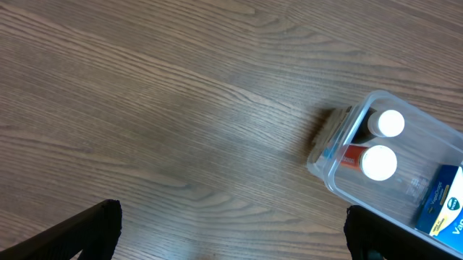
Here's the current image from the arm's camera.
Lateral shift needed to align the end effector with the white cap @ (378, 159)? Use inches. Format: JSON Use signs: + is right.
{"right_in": 5.5}

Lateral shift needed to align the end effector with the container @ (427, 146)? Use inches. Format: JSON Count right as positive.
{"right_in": 12.4}

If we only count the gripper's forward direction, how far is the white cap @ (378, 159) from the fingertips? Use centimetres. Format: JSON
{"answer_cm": 11.9}

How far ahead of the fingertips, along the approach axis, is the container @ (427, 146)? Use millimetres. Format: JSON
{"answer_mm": 256}

